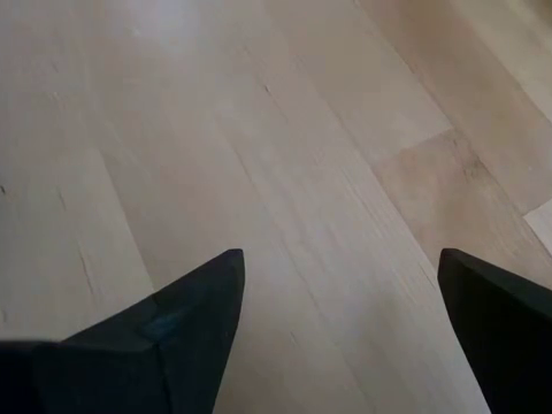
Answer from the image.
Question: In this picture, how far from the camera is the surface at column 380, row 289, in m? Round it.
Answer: Estimated at 0.13 m.

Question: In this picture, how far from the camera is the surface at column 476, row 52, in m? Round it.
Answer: Estimated at 0.18 m.

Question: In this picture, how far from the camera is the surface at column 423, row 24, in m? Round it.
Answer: Estimated at 0.19 m.

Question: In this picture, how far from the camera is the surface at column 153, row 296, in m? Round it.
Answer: Estimated at 0.08 m.

